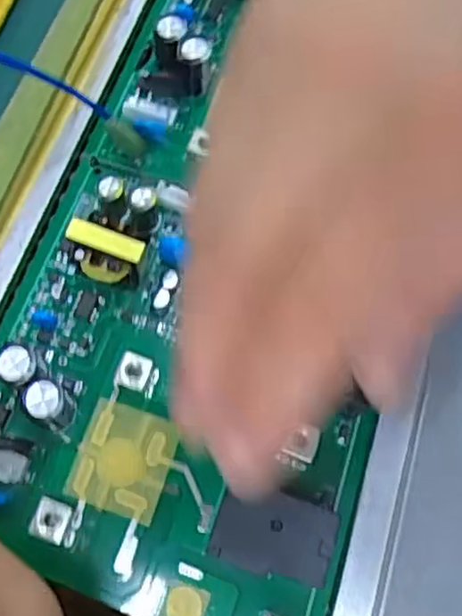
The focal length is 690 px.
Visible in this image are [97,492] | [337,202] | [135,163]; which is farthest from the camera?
[135,163]

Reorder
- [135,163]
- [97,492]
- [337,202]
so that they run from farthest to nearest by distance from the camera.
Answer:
[135,163], [97,492], [337,202]

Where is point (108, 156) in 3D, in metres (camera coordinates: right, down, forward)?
(-0.045, -0.056, 0.247)

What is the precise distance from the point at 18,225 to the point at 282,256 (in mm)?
132

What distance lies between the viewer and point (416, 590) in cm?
20.1

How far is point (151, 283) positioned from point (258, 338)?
0.106 m

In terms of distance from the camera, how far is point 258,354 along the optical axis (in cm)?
13.3

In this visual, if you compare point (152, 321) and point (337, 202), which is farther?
point (152, 321)

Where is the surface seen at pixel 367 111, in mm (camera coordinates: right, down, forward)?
(25, -36, 126)

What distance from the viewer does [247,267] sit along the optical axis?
131mm

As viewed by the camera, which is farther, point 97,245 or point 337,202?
point 97,245

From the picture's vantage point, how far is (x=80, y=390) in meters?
0.220

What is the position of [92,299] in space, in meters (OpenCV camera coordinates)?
(-0.046, -0.003, 0.228)

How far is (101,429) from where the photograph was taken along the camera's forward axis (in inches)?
8.57

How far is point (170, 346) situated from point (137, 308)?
17 millimetres

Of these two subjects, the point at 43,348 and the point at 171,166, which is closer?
the point at 43,348

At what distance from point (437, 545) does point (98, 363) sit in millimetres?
112

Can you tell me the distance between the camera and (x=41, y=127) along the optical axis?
235 mm

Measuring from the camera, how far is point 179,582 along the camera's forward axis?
0.207 m

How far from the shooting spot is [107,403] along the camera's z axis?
0.220 metres

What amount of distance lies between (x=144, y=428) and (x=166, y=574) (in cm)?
4.1

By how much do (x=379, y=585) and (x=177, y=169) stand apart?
5.77 inches

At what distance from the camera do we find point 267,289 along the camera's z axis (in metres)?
0.131
